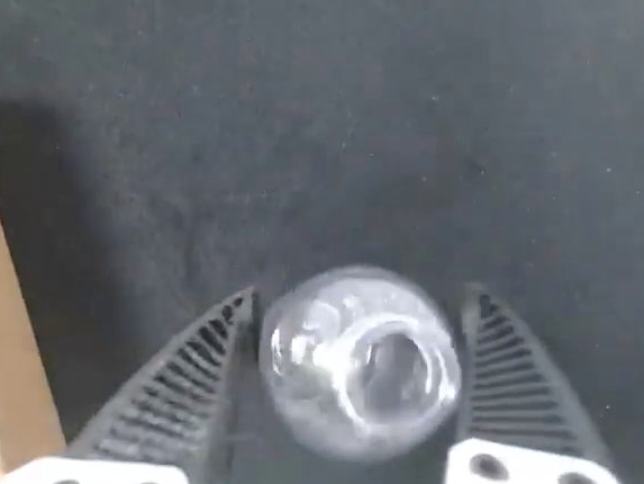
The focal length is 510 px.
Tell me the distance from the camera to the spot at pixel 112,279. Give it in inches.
7.6 inches
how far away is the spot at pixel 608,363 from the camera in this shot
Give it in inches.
8.0 inches
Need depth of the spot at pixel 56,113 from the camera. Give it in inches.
8.1 inches
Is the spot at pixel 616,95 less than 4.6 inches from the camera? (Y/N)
N
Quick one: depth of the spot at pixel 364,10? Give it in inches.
8.8 inches
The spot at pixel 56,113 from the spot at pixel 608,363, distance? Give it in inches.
9.5 inches
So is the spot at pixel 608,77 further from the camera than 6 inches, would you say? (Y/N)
Y
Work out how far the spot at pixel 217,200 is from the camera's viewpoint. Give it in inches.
8.0 inches
